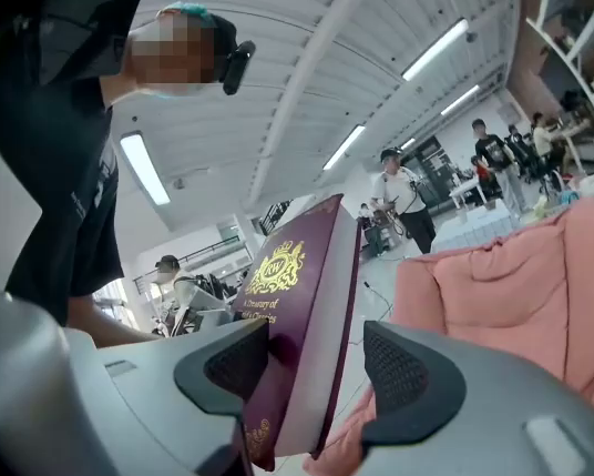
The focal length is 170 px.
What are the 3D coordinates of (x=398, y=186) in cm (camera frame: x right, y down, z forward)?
(111.7, -57.6, 161.6)

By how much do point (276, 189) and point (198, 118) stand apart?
272.3 centimetres

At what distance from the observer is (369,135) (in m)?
3.395

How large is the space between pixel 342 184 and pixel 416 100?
305.4 centimetres

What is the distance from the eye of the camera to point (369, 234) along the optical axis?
443.6 cm

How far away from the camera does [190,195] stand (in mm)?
2697

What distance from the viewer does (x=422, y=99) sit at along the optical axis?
246.6 centimetres

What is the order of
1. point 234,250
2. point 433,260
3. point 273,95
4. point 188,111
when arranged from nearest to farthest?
1. point 433,260
2. point 188,111
3. point 273,95
4. point 234,250

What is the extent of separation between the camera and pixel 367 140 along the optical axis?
3580 millimetres

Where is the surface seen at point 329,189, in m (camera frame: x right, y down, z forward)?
(1.049, -1.599, 5.255)

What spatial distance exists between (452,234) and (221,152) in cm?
284.2

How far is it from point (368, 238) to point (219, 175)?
396.0 cm

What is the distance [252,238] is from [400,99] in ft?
13.478

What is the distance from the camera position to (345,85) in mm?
1823

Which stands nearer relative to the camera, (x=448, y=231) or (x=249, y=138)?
(x=448, y=231)

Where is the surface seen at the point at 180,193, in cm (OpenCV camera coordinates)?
(-196.2, -73.3, 249.6)

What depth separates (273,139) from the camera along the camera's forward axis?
7.223 ft

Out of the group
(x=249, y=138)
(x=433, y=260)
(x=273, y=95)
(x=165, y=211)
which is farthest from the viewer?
(x=165, y=211)

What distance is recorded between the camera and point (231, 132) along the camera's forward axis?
6.354ft

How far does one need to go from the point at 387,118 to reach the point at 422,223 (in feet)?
9.484

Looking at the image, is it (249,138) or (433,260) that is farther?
(249,138)

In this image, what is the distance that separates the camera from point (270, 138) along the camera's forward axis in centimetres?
223.3

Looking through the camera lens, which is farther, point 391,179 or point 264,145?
point 264,145
